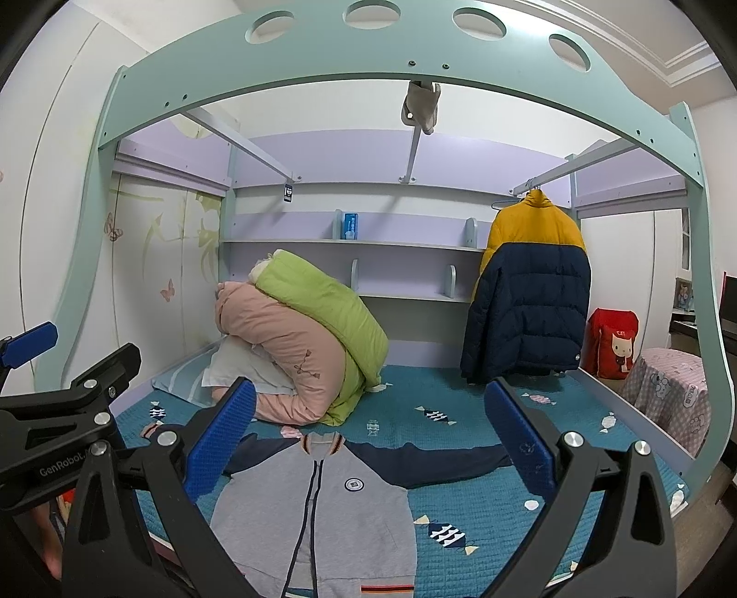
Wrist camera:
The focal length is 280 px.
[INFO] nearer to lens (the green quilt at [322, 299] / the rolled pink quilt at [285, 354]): The rolled pink quilt
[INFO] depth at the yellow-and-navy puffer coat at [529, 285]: 100.4cm
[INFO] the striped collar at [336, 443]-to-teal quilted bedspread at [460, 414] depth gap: 18.7cm
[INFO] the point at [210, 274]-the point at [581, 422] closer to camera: The point at [581, 422]
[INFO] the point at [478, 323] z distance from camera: 105.7cm
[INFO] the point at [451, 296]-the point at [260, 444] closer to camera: The point at [260, 444]
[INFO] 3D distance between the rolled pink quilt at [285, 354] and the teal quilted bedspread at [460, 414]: 67.3cm
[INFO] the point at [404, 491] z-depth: 59.9cm
